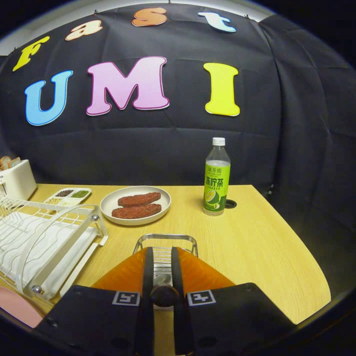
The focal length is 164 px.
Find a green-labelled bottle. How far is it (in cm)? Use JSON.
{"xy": [216, 181], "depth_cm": 36.5}
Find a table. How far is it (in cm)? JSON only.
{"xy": [264, 246], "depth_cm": 26.3}
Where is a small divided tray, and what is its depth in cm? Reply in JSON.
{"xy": [67, 195], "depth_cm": 52.1}
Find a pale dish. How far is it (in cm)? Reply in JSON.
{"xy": [107, 204], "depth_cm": 46.3}
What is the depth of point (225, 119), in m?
0.61
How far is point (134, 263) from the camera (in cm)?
11.2
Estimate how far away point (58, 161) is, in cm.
65.2
